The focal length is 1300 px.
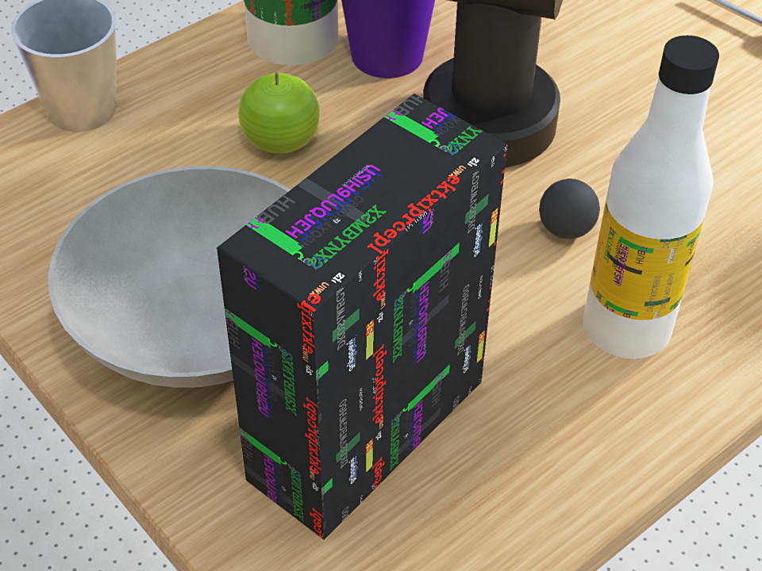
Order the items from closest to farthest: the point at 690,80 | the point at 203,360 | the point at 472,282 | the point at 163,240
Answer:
the point at 690,80 < the point at 472,282 < the point at 203,360 < the point at 163,240

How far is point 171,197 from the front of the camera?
90.4 centimetres

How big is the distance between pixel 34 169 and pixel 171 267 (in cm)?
15.4

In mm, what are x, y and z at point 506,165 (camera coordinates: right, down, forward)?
(94, -90, 975)

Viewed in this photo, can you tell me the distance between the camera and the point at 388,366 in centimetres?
71.4

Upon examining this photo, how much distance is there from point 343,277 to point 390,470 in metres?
0.209

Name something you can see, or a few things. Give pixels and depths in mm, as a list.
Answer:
- box [362, 308]: 652 mm
- bowl [156, 273]: 900 mm

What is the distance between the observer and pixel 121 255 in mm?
892

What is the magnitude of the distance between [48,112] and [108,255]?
174mm

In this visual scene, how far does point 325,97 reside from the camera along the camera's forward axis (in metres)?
1.033

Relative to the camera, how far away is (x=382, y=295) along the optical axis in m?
0.663

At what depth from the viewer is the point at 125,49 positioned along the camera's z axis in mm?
2375

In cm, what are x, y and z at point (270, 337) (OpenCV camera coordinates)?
(-5.6, 2.6, 65.8)

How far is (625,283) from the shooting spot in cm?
81.1

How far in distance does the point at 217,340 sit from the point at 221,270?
21.9 cm

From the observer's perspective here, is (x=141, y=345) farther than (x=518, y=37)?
No

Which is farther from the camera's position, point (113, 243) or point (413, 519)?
point (113, 243)

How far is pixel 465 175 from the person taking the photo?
67.3 centimetres
